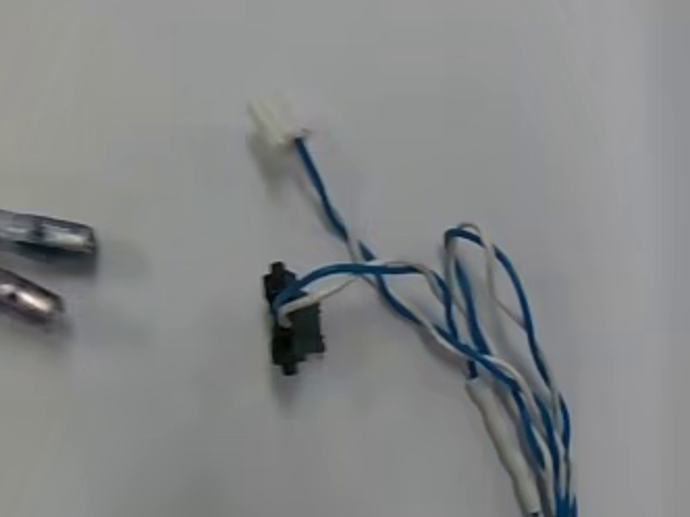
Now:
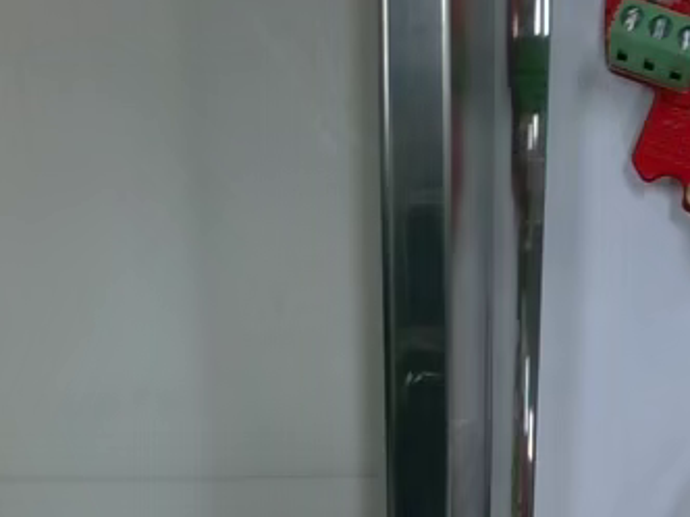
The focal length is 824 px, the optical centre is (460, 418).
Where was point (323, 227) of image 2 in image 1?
out of view
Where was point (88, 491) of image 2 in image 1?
out of view
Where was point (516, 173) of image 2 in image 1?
out of view
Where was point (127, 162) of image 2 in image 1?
out of view
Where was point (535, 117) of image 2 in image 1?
out of view
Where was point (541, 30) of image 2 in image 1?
out of view
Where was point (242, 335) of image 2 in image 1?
out of view
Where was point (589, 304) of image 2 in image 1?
out of view
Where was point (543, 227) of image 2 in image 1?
out of view
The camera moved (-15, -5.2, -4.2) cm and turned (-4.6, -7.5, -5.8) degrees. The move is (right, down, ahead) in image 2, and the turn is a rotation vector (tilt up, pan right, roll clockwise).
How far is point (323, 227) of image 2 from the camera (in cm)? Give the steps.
In image 1: out of view, so can't triangulate
Depth by eye ≈ 16.3 cm
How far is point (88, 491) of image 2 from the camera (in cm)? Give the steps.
In image 1: out of view, so can't triangulate
Depth by eye ≈ 17.9 cm
